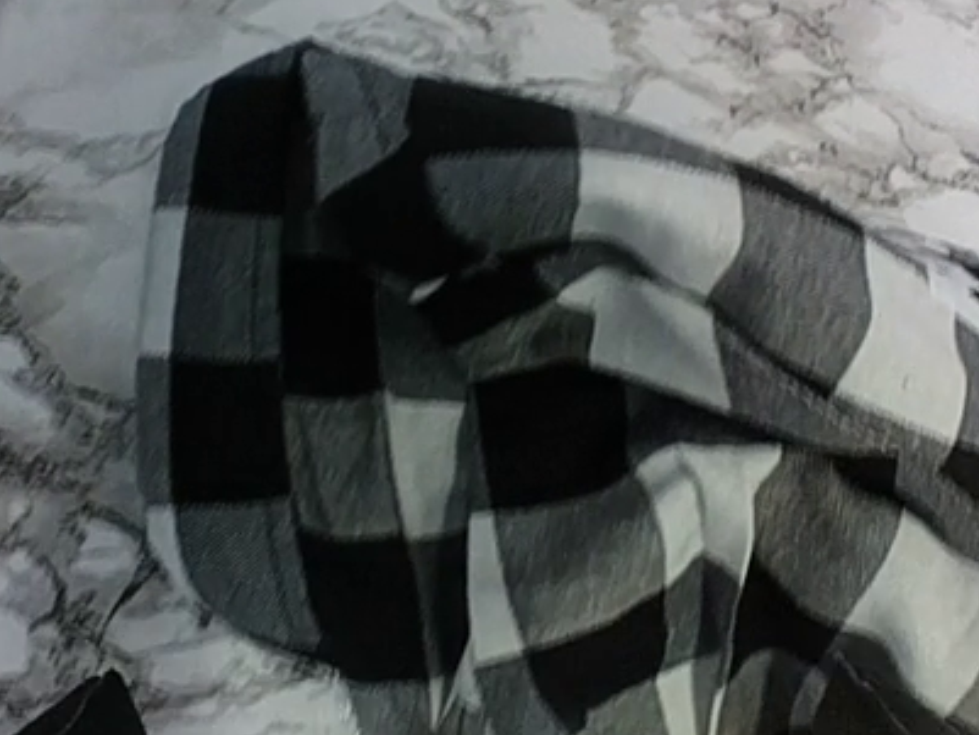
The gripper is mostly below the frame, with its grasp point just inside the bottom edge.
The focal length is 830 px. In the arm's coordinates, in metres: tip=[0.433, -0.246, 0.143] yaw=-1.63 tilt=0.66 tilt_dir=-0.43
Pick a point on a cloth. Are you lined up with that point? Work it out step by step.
Cloth: at (557, 428)
Where the gripper would land if it went straight down: (365, 595)
Gap right in the image ≈ 0.051 m
Gap up in the image ≈ 0.041 m
Image right, in the arm's axes = (cos(yaw), sin(yaw)) = (cos(-1.63), sin(-1.63)) = (-0.059, -0.998)
Image up, in the arm's axes = (-sin(yaw), cos(yaw)) = (0.998, -0.059)
Move = gap right × image right + gap up × image up = 0.051 × (-0.059, -0.998) + 0.041 × (0.998, -0.059) = (0.038, -0.053) m
Target = tip + move = (0.433, -0.246) + (0.038, -0.053) = (0.471, -0.299) m
Length of the move = √(0.038² + (-0.053)²) = 0.065 m
Lined up (within 0.02 m)? 0.065 ≥ 0.02, so no
